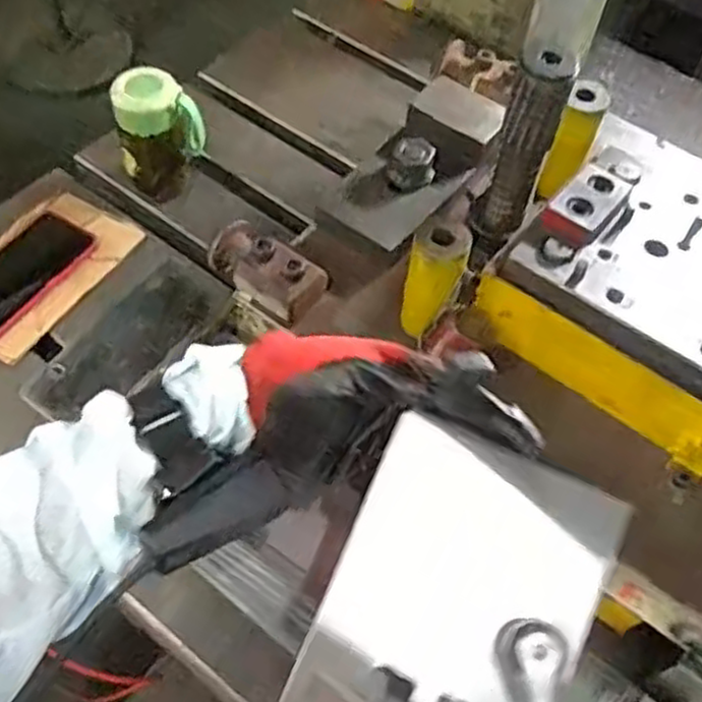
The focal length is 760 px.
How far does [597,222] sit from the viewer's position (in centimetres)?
54.7

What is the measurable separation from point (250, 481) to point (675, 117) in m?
1.18

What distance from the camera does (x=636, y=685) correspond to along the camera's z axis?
1.881ft

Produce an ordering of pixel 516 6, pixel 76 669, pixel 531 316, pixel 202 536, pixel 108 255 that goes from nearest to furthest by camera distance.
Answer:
1. pixel 202 536
2. pixel 531 316
3. pixel 108 255
4. pixel 516 6
5. pixel 76 669

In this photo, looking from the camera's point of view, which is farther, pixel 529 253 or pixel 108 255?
pixel 108 255

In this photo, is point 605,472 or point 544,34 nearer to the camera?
point 605,472

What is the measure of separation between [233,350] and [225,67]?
2.298ft

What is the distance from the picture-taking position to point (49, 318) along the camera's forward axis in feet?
2.46

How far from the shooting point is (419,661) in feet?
1.17

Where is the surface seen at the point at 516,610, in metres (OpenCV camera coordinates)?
(0.081, 0.127, 0.363)

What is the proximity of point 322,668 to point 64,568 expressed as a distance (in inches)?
11.16

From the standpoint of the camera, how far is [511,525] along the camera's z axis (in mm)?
375

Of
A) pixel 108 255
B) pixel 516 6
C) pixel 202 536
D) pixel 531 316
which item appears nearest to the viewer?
pixel 202 536

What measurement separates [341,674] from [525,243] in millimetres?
347

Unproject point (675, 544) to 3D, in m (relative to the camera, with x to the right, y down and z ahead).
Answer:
(0.226, 0.136, 0.524)

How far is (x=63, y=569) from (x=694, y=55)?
6.358 feet

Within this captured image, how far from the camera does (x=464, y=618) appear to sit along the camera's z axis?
1.189ft

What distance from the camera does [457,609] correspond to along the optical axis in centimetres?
36.3

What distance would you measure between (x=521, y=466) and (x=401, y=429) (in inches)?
2.62

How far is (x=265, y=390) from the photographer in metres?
0.38

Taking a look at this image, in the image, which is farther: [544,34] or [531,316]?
[544,34]

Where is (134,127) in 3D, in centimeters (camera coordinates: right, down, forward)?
(-22.5, -23.1, 80.0)

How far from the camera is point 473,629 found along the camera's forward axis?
362mm
